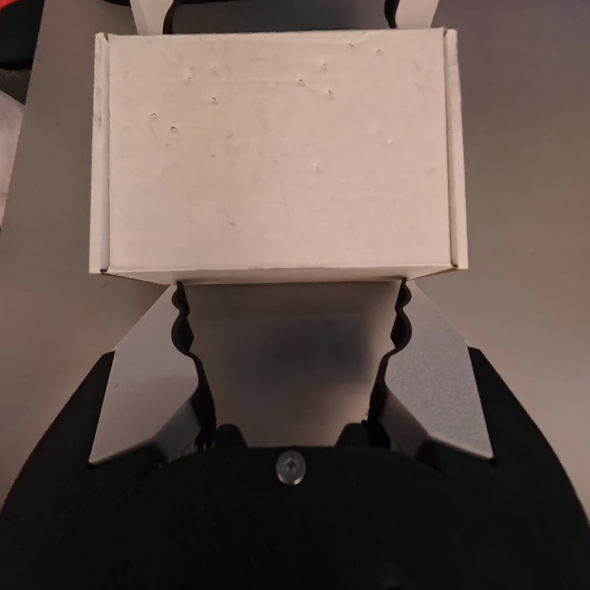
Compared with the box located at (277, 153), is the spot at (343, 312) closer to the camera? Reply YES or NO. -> NO
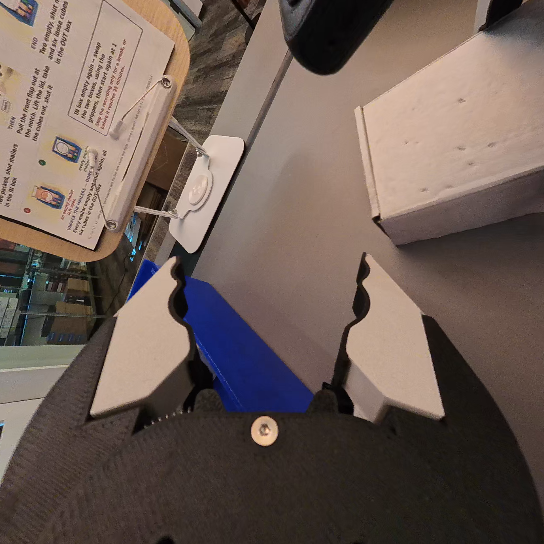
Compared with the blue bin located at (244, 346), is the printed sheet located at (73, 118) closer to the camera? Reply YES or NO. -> NO
